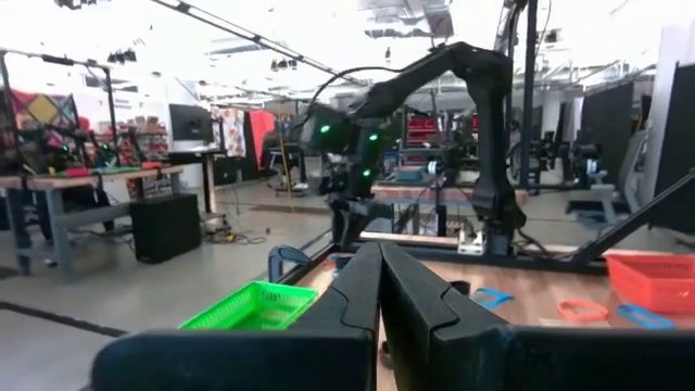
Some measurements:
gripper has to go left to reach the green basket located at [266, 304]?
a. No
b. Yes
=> b
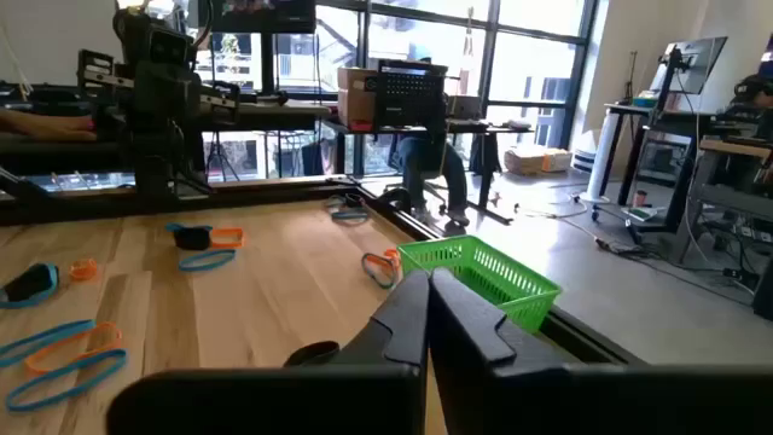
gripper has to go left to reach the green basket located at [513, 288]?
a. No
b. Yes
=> a
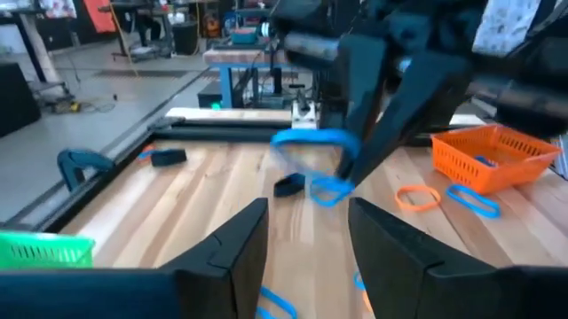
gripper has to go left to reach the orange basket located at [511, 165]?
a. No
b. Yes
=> a
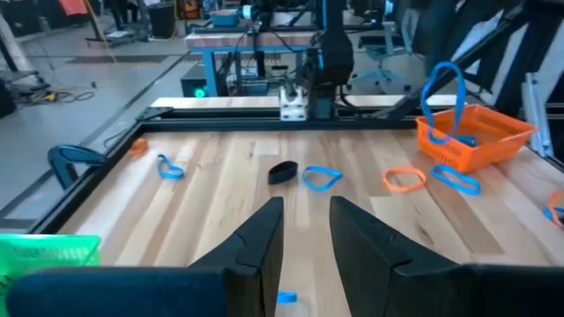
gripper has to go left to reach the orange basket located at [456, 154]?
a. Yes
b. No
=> b
